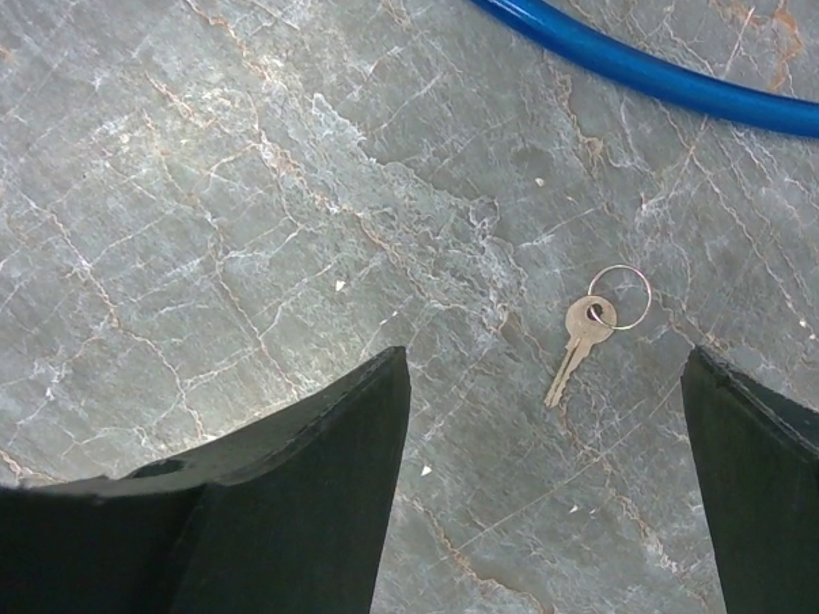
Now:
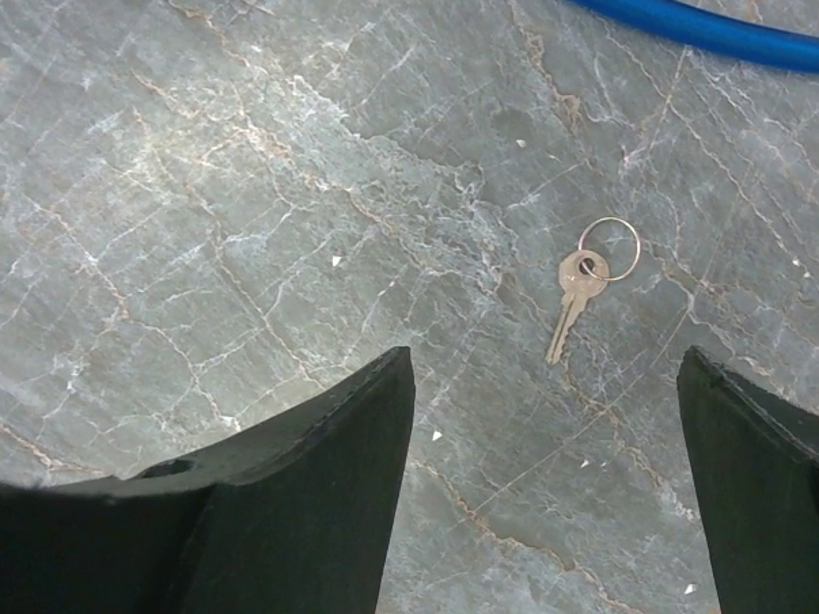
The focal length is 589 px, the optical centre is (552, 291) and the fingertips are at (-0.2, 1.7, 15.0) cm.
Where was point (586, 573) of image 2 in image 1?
out of view
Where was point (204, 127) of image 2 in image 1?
[216, 137]
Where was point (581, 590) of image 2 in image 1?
out of view
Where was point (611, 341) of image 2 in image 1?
[612, 388]
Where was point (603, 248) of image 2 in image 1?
[612, 295]
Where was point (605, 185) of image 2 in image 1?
[620, 231]
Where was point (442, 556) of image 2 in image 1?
[420, 593]
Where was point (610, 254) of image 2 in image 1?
[619, 301]
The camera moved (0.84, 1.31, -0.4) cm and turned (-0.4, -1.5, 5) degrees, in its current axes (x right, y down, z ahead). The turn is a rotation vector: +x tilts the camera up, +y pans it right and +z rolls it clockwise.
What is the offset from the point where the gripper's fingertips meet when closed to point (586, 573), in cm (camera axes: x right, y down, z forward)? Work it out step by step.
Match in image 1: out of view, so can't triangulate
Depth by eye ≈ 23.1 cm
Right of the camera = (x - centre x) × depth / focal length = (586 - 552) × 23.1 / 589 = 1.3 cm
Down from the camera = (y - centre y) × depth / focal length = (573 - 291) × 23.1 / 589 = 11.1 cm
Offset = (right, down, depth) - fingertips = (1.3, 11.1, 23.1) - (-0.2, 1.7, 15.0) = (1.5, 9.4, 8.1) cm
Between the fingers? no
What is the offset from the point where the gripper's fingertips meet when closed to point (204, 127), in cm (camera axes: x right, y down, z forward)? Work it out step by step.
Match in image 1: (216, 137)
Lens distortion: small
With the camera's turn undone = (216, 137) rotated by (0.4, 1.5, -5) degrees = (224, 164)
Parallax in y = 164 - 127 = 37 px
Pixels from centre = 164 - 291 = -127 px
Depth = (focal length × move down - pixels from centre × move ahead) / parallax = (589 × 1.31 - (-127) × (-0.4)) / 37 = (771.59 - 50.8) / 37 = 720.79 / 37 = 19.5 cm
Right of the camera ≈ -11.7 cm
Down from the camera ≈ -5.5 cm
Offset = (right, down, depth) - fingertips = (-11.7, -5.5, 19.5) - (-0.2, 1.7, 15.0) = (-11.5, -7.2, 4.5) cm
Between the fingers? no
